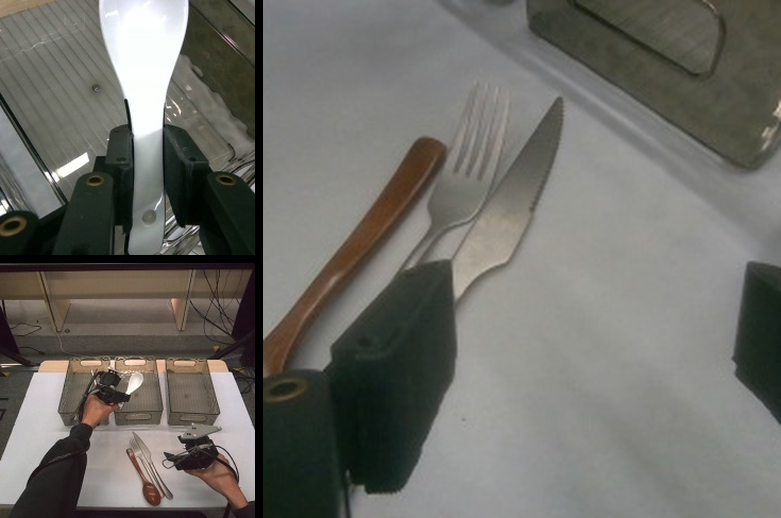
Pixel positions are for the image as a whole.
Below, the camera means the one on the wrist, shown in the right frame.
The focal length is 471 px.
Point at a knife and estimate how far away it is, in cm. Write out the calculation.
Pixel: (514, 206)
Opposite edges: (497, 192), (532, 214)
Span in pixels = √((532 - 497)² + (214 - 192)²) = 41 px
Actual span ≈ 1.8 cm
Distance = focal length · actual span / span in pixels = 471 · 1.8 / 41 = 20.7 cm
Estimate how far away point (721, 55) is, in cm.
17.8
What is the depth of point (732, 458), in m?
0.153
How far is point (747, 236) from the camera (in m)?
0.195
